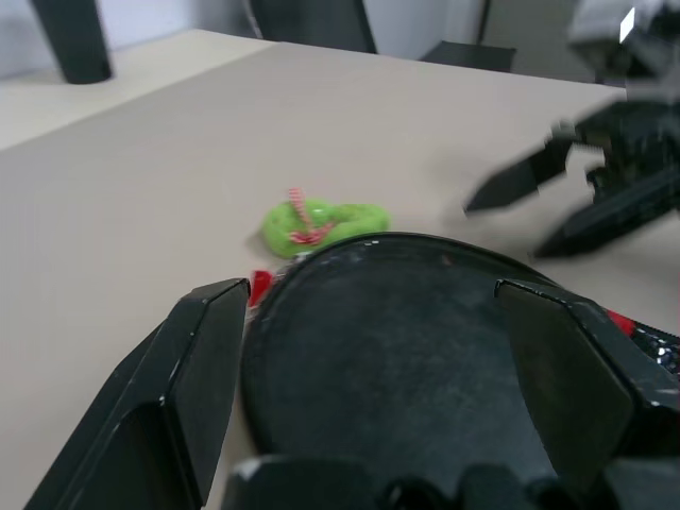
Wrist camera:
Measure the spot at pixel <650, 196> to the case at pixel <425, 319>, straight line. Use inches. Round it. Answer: 5
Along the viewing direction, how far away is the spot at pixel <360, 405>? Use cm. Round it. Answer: 18
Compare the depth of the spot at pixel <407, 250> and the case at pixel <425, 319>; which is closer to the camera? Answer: case at pixel <425, 319>
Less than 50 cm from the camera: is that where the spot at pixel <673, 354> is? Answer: yes
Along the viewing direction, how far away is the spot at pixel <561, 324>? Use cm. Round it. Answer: 8
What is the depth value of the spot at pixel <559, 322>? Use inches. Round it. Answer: 3
